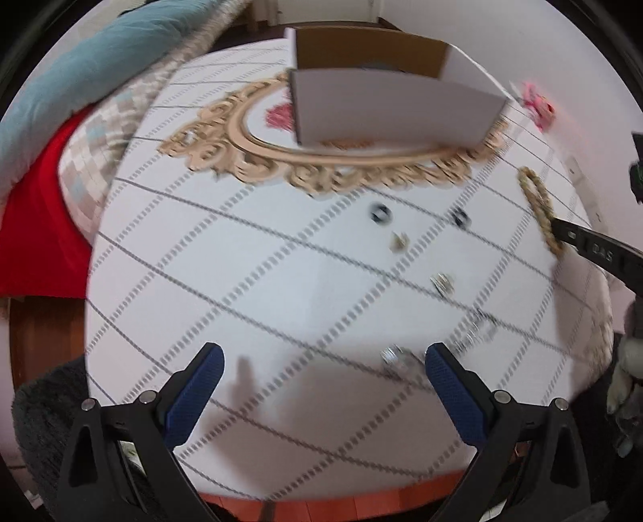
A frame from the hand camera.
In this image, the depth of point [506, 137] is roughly 19.8cm.
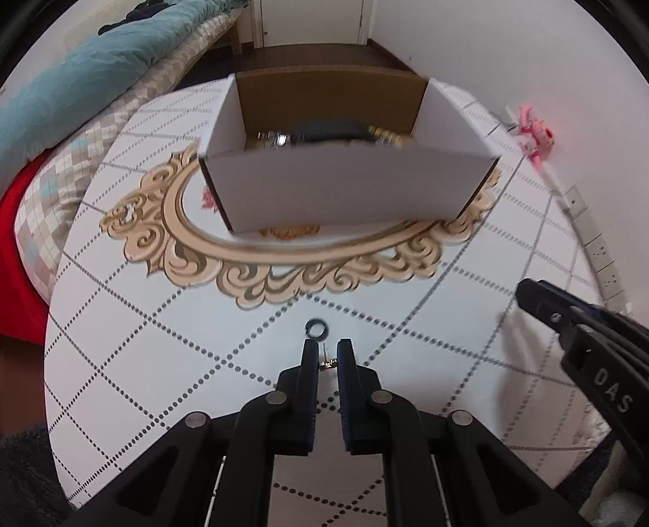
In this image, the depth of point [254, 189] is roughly 14.1cm.
